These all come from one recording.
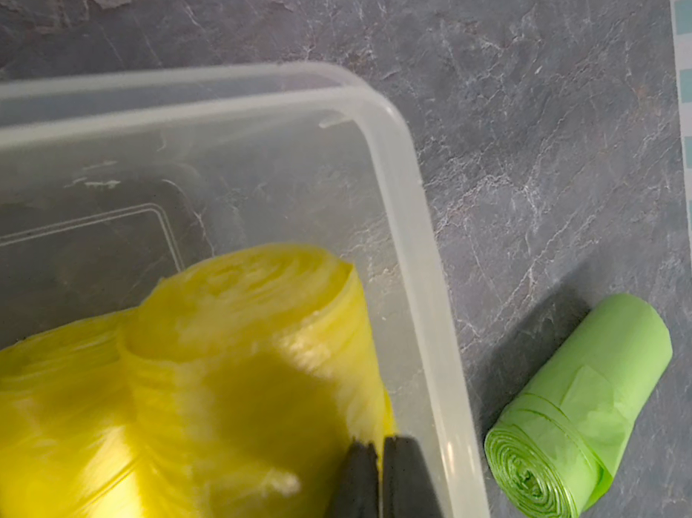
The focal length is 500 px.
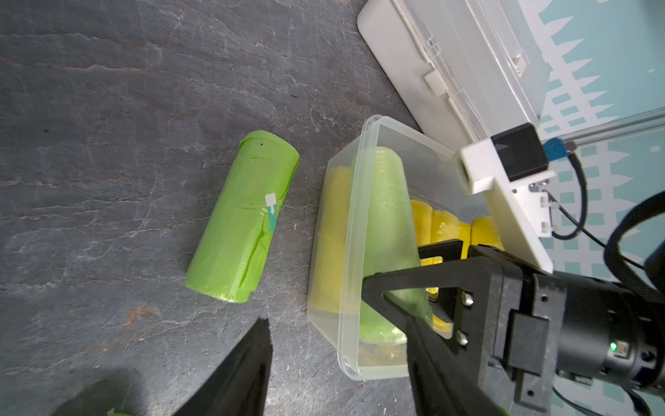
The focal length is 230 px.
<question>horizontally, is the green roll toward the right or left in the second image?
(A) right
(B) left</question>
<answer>B</answer>
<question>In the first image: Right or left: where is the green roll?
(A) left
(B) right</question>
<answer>B</answer>
